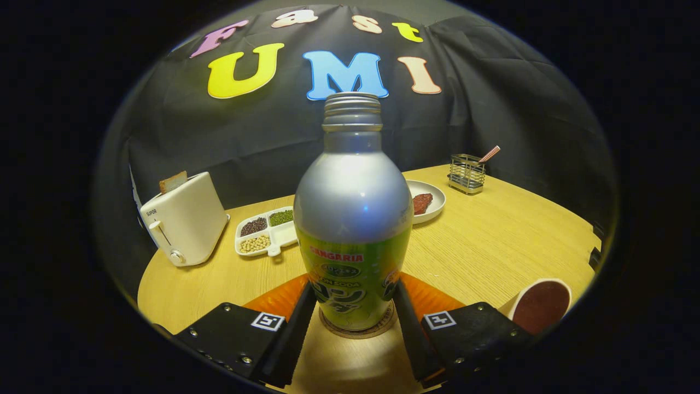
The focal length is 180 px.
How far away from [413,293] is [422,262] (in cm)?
13.1

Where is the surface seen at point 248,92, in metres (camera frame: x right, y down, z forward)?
(-0.352, -0.417, 0.391)

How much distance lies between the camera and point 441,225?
291 mm

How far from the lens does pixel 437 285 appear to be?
181 mm

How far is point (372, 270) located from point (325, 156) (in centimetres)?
6.9

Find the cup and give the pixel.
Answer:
[541,303]

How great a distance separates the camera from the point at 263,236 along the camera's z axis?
300 mm

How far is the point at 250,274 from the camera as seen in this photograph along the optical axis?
21.7 cm

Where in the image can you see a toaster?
(186, 224)

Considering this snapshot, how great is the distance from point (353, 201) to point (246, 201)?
581mm

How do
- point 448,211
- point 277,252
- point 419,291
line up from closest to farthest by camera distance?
point 419,291, point 277,252, point 448,211

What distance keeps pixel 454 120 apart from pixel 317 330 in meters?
1.01

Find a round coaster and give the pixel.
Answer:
[358, 330]

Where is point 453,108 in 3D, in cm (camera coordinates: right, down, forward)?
(49.7, -55.9, 68.5)

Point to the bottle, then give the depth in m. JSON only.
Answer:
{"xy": [353, 219], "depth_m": 0.072}

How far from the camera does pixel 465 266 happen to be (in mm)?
199

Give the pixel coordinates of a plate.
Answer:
(432, 207)

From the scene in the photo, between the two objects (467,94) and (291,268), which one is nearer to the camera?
(291,268)

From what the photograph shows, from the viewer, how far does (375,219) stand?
73mm

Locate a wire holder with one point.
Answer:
[466, 174]

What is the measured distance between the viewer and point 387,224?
0.07 metres

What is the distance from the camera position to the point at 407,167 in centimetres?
72.4
